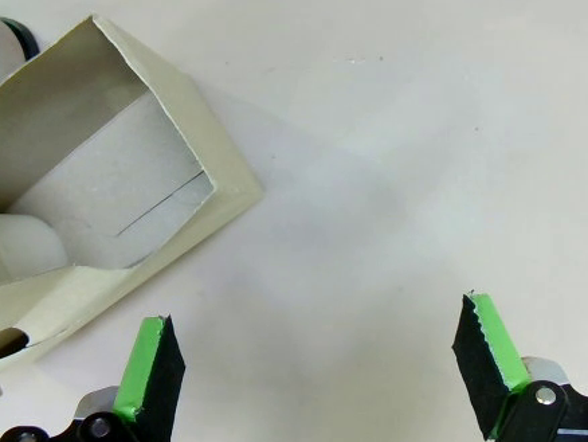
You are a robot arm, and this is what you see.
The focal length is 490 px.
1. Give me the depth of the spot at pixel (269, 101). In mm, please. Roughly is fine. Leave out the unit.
244
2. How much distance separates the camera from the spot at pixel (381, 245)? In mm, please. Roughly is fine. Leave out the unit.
236
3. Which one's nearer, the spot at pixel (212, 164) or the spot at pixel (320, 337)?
spot at pixel (212, 164)
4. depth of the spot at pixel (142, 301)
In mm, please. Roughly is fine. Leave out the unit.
253
